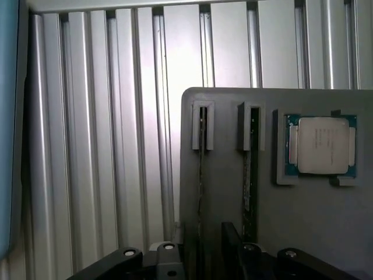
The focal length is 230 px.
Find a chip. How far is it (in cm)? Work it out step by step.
Pixel: (322, 144)
Edge pixels: (286, 145), (355, 146)
Apparent span = √((355 − 286)² + (146 − 145)²) = 69 px
True span ≈ 5.1 cm
Distance from the camera = focal length × true span / apparent span = 230 × 5.1 / 69 = 17.0 cm
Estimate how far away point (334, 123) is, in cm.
16.8
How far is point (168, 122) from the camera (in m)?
0.20
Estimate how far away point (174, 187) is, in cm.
19.3
